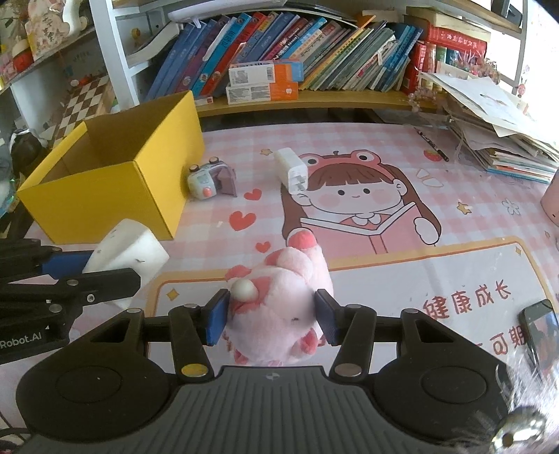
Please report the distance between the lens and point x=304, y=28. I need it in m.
0.406 m
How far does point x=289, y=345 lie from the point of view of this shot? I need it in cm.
12.3 cm
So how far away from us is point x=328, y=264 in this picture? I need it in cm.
27.0 cm
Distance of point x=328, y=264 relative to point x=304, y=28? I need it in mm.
468 mm
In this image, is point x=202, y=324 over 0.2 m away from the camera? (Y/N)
N
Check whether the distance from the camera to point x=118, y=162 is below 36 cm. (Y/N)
N
